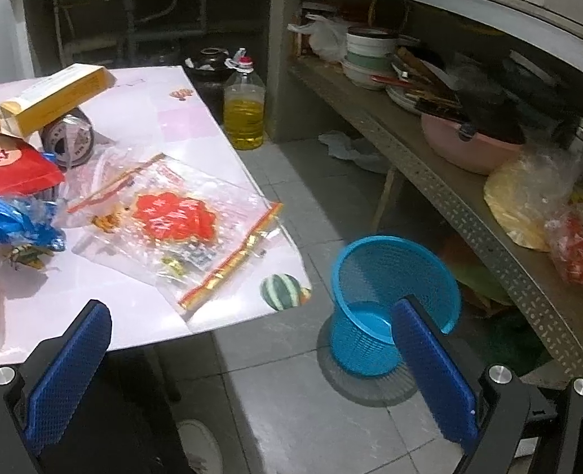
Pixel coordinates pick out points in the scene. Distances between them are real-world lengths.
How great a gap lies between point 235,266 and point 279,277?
0.114 ft

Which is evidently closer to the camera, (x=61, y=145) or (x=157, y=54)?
(x=61, y=145)

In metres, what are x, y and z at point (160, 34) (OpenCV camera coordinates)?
(-0.592, -0.940, 1.335)

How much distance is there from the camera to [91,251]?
25.4 cm

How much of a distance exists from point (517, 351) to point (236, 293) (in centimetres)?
75.6

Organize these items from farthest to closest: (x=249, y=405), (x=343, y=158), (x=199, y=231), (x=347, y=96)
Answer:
(x=343, y=158) > (x=347, y=96) > (x=249, y=405) > (x=199, y=231)

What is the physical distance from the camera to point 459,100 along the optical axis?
0.60 metres

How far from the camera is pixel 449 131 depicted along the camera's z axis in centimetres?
59.6

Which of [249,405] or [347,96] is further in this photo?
[347,96]

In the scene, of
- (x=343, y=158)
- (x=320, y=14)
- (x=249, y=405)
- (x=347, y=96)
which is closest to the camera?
(x=249, y=405)

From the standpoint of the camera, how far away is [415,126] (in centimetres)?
76.2

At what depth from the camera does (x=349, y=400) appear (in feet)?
2.17

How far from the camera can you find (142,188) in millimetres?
295

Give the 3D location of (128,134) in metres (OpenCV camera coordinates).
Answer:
(-0.208, -0.132, 0.399)

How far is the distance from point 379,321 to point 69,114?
2.494 ft

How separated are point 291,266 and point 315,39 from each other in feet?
3.31

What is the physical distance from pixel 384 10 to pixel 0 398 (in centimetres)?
141.6

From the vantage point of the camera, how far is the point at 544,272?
0.45 meters

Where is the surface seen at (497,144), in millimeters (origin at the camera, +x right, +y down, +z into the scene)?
(390, -160, 550)

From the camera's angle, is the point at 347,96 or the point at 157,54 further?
the point at 157,54

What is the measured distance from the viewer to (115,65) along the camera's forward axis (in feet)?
4.73

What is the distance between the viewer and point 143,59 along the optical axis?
1.41 meters

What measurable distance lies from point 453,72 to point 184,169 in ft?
2.53
